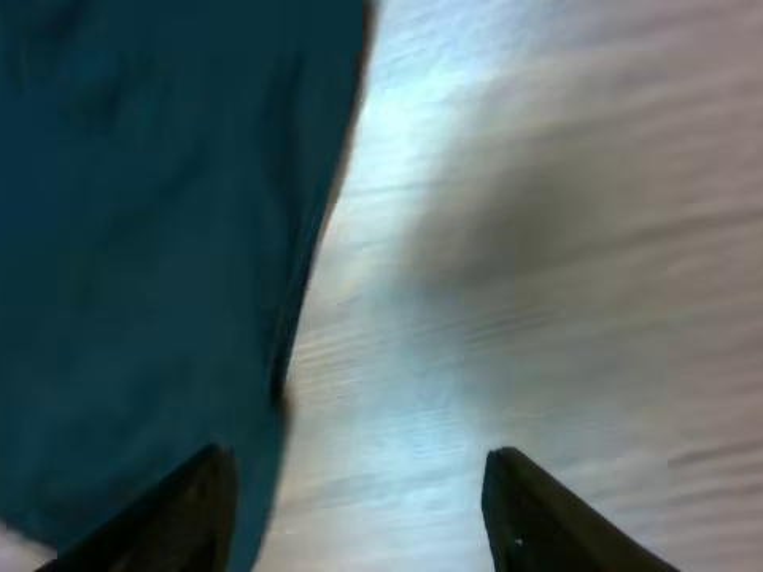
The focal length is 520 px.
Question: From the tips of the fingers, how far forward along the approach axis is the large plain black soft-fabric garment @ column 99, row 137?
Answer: about 5.7 inches

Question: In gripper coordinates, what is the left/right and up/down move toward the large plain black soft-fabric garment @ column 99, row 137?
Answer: left by 4.3 inches, then up by 1.5 inches

